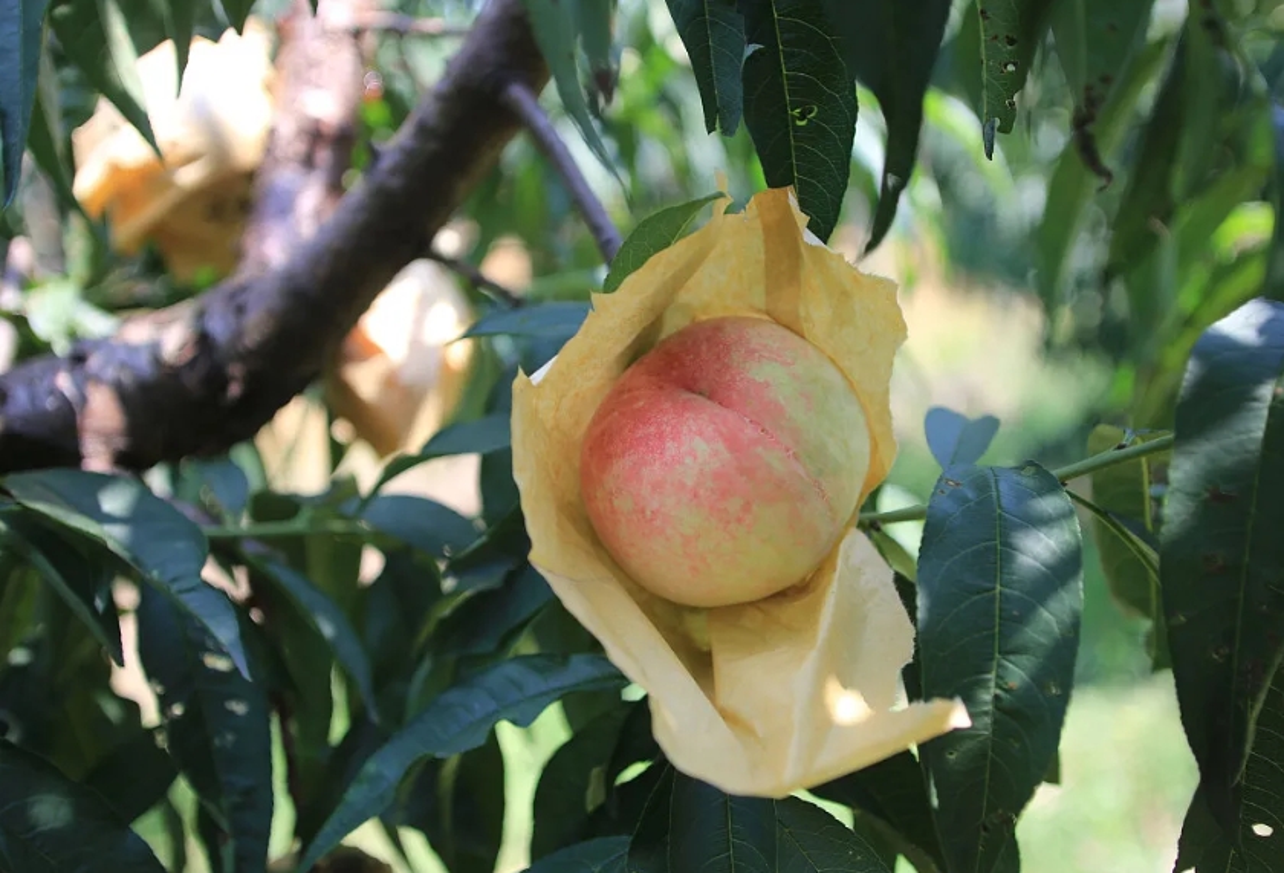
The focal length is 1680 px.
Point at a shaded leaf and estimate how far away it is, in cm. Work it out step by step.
Position in the image: (1124, 506)
Edges: (1110, 425), (1136, 613)
Size in the image = sqrt((1136 - 1110)**2 + (613 - 425)**2) = 190 px
Real size ~ 5.8 cm
Distance from the camera = focal length * real size / size in the image = 1680 * 5.8 / 190 = 51.3 cm
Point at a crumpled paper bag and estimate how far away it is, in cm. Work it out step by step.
Position in the image: (792, 639)
Edges: (687, 240), (783, 795)
Size in the image = sqrt((783 - 687)**2 + (795 - 240)**2) = 563 px
Real size ~ 14.0 cm
Distance from the camera = focal length * real size / size in the image = 1680 * 14.0 / 563 = 41.8 cm
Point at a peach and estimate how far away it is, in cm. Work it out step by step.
Position in the image: (723, 464)
Edges: (625, 571), (824, 353)
Size in the image = sqrt((824 - 625)**2 + (571 - 353)**2) = 295 px
Real size ~ 7.3 cm
Distance from the camera = focal length * real size / size in the image = 1680 * 7.3 / 295 = 41.6 cm
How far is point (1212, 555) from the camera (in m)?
0.379
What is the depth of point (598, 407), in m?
0.442
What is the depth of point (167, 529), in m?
0.518
